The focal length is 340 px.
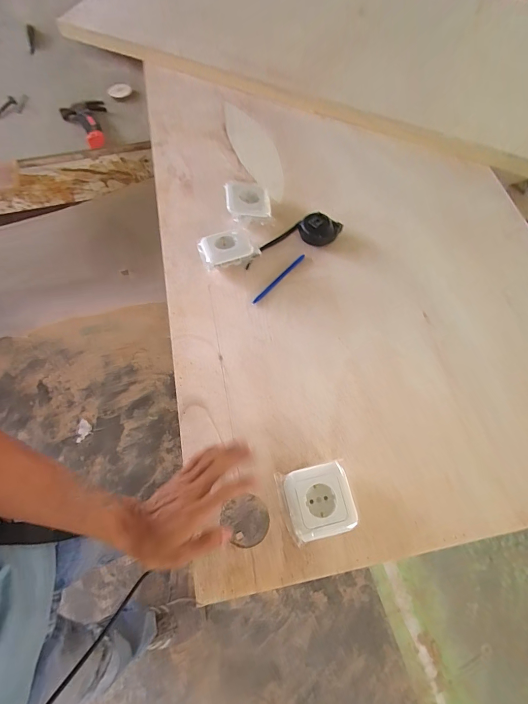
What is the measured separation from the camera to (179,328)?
574mm

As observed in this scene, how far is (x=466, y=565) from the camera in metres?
1.122

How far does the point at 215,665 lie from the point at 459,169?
4.732 ft

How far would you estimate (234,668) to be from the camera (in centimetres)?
101.5

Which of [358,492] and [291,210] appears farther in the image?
[291,210]

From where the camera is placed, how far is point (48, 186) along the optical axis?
2.841 ft

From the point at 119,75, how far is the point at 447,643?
1888 millimetres

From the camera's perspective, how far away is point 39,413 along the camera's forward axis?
1314mm

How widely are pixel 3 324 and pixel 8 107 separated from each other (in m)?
0.775

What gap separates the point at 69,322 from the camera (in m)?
1.469

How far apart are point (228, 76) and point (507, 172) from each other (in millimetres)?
900

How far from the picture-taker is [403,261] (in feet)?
2.015

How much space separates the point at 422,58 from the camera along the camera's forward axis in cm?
83.5

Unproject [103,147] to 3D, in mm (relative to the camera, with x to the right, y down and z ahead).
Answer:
(-370, -472, 794)

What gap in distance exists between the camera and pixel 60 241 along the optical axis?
0.994m

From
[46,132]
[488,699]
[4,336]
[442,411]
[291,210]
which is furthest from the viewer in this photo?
[4,336]

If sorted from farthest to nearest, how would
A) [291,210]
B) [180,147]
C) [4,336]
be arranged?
1. [4,336]
2. [180,147]
3. [291,210]

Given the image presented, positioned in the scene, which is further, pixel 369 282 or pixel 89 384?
pixel 89 384

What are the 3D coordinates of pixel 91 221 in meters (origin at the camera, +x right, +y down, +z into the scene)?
(-0.487, -0.368, 0.968)

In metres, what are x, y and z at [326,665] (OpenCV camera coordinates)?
(0.186, 0.928, 1.020)

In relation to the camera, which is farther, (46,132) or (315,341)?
(46,132)

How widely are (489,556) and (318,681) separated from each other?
0.659m

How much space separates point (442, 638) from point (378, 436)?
1006 millimetres
